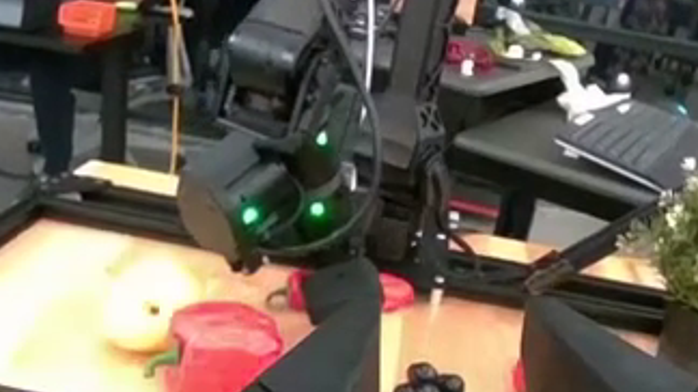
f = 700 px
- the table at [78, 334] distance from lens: 1.9 ft
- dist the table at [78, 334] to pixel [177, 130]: 8.7 ft
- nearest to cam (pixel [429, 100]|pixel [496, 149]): pixel [429, 100]
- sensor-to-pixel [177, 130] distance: 10.3 ft
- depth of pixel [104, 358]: 1.9 ft
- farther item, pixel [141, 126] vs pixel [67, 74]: pixel [141, 126]
